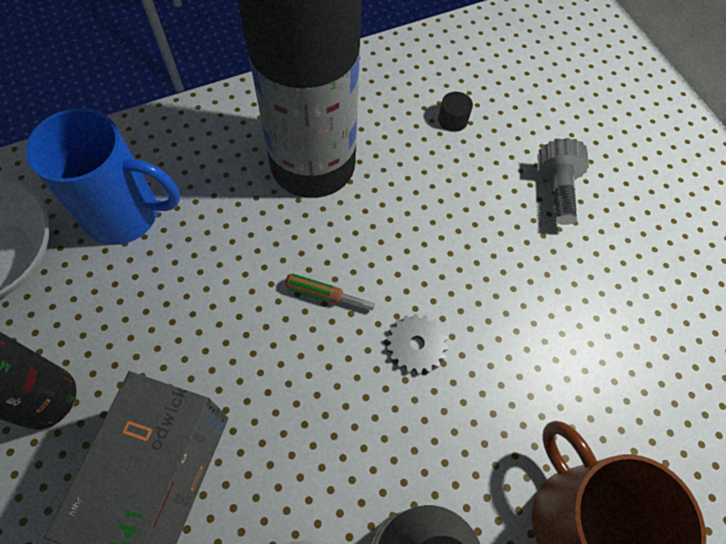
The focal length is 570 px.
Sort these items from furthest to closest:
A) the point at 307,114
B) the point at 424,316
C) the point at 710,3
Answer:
the point at 710,3 > the point at 424,316 > the point at 307,114

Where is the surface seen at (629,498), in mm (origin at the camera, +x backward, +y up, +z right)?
(-450, -179, 211)

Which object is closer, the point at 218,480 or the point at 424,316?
the point at 218,480

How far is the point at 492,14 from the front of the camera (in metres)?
0.684

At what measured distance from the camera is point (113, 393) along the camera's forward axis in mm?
482

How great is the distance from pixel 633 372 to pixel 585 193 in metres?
0.186

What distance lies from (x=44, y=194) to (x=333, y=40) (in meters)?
0.346

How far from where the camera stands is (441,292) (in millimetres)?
531

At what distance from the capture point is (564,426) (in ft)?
1.348

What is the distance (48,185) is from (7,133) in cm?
154.8

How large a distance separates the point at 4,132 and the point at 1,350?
166.3 centimetres

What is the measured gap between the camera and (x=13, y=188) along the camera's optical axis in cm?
52.2

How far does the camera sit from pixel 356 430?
18.75 inches

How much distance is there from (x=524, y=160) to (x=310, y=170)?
0.757 ft

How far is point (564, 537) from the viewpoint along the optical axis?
38.7 centimetres

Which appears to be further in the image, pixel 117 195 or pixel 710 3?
pixel 710 3

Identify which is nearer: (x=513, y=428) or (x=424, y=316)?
(x=513, y=428)

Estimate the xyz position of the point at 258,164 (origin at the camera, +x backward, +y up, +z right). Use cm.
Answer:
(-58.3, 11.0, -10.7)

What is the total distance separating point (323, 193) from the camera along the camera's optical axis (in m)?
0.564

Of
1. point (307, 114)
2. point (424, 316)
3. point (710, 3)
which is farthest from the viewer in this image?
point (710, 3)

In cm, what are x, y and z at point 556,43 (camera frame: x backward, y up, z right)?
(-66.9, 26.9, 22.8)

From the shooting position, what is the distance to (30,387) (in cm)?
40.8

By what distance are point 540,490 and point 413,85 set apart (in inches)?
16.98
